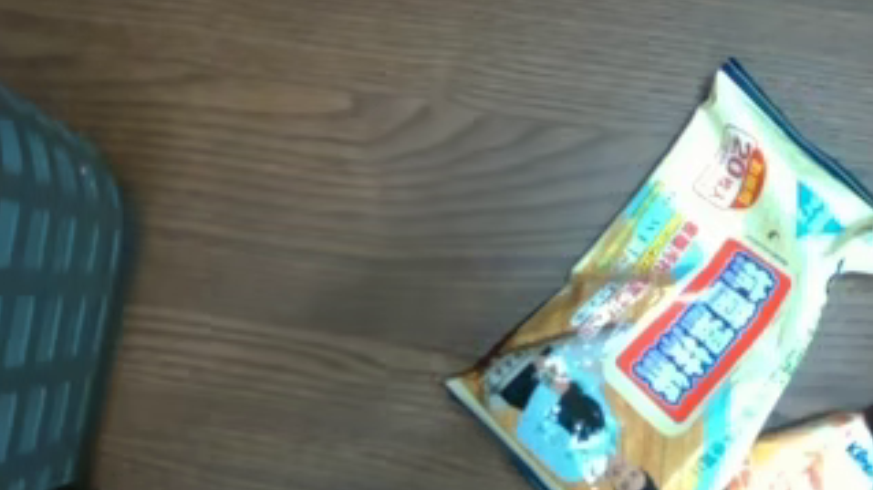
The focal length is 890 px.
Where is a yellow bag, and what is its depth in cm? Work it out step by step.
Location: (625, 392)
Edge pixels: (597, 243), (777, 400)
Span in the image = √((777 − 597)² + (400 − 243)²) = 239 px
Physical span ≈ 11.4 cm
Distance = focal length × physical span ÷ span in the image = 890 × 11.4 ÷ 239 = 42.5 cm
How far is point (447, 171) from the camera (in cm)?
45.6
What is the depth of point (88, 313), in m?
0.404
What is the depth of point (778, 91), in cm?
46.2
